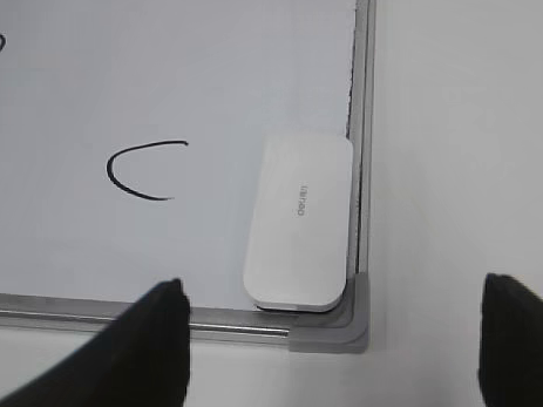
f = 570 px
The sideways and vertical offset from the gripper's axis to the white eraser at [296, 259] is 2cm to the left and 11cm down.
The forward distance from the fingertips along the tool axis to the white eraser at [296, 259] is 21cm.
